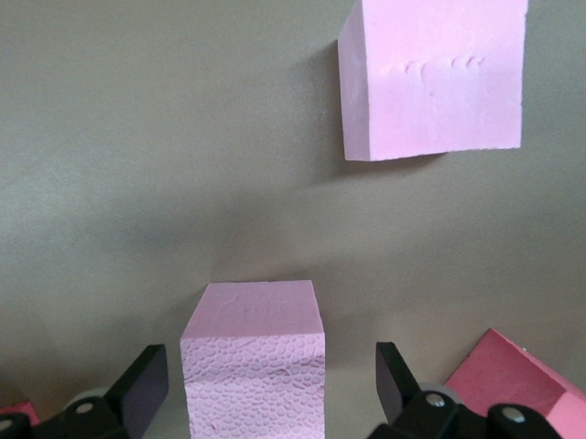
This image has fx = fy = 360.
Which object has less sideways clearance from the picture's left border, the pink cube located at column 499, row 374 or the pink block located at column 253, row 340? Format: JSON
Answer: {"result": "the pink block"}
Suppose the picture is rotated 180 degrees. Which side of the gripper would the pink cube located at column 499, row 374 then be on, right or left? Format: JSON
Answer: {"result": "left"}
